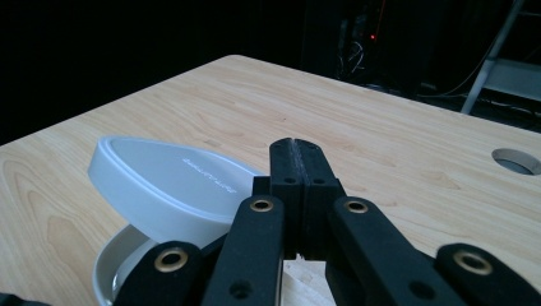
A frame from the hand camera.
The estimated depth of the spot at 407,82 from the camera is 151.3 centimeters.
Seen from the camera, of the spot at 61,167 and the spot at 341,84 the further one is the spot at 341,84.
The spot at 87,251 lies at roughly 24.7 centimeters from the camera.
Checking the spot at 58,112 against the spot at 255,50, the one with less depth is the spot at 58,112.
